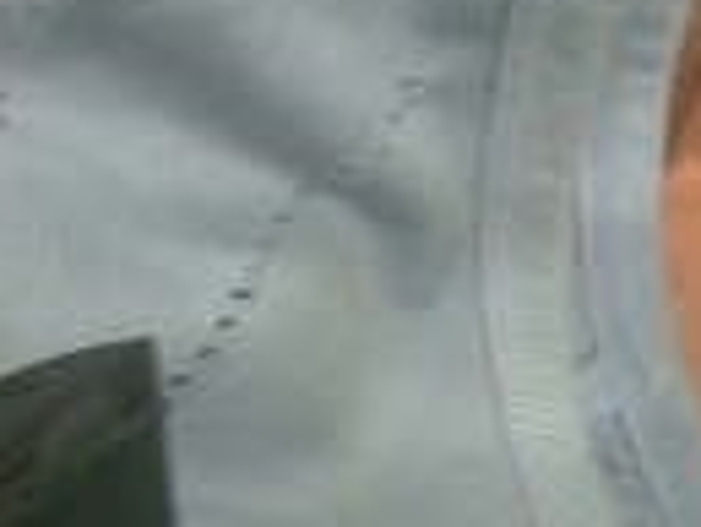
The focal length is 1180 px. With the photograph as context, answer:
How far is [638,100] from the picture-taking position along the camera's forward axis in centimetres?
17.3

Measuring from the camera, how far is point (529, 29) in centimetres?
14.3

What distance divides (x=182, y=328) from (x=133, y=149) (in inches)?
0.85

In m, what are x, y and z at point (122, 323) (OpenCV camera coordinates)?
(-0.025, 0.007, 0.144)

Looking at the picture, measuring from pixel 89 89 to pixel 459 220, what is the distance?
0.165ft

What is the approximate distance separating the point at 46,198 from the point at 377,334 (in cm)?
4.7

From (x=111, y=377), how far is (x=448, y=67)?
0.263 ft

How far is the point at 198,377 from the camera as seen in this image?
5.83 inches

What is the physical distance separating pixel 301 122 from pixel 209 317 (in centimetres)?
2.6

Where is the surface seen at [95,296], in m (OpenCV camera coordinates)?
(-0.028, 0.004, 0.143)

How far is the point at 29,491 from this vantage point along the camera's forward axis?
72mm

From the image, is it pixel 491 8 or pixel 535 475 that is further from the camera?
pixel 535 475

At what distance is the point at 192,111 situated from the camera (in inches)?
5.78

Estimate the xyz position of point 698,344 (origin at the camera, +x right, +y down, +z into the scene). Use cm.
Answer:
(6.4, 1.5, 20.9)

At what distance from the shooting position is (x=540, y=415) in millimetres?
169

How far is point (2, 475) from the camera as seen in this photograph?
0.072 m

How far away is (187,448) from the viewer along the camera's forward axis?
0.486 ft

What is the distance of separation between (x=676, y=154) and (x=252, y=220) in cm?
10.1

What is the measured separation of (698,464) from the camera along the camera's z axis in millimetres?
176
